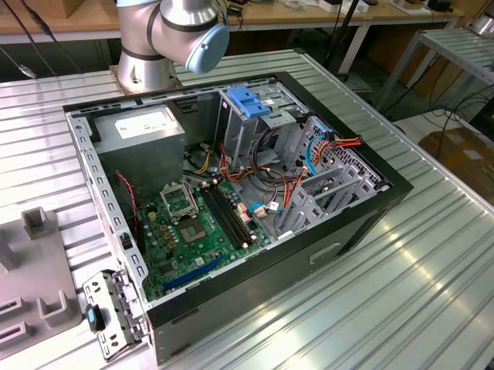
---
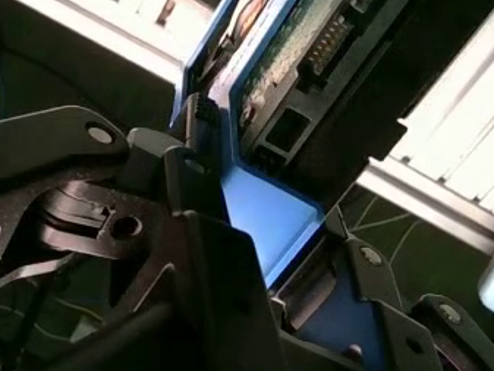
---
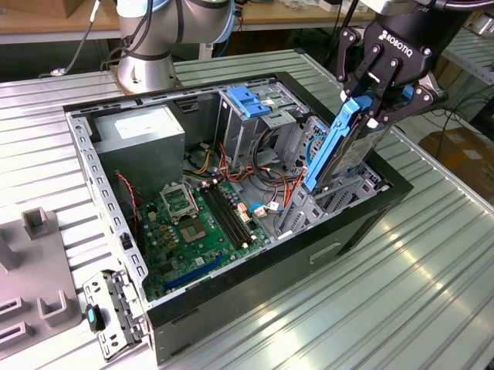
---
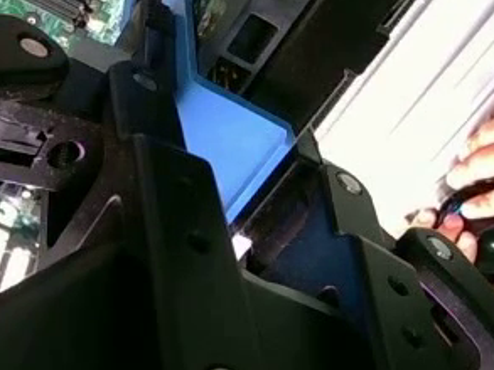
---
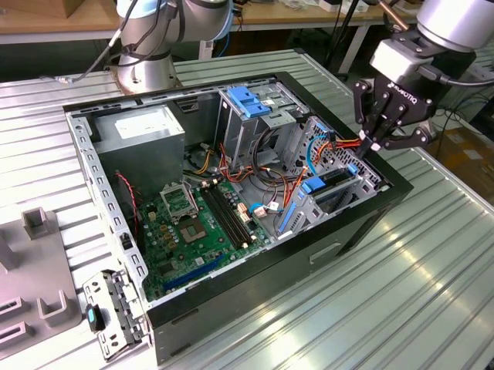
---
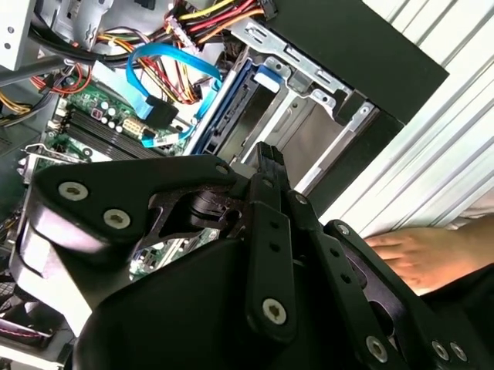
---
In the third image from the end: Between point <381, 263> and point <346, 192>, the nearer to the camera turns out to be point <381, 263>.
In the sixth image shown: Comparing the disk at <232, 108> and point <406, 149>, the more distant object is point <406, 149>.
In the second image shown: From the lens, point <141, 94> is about 135.3 centimeters away.
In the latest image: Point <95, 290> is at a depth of 6.8 centimeters.
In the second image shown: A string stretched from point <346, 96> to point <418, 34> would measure 1.9 centimeters.
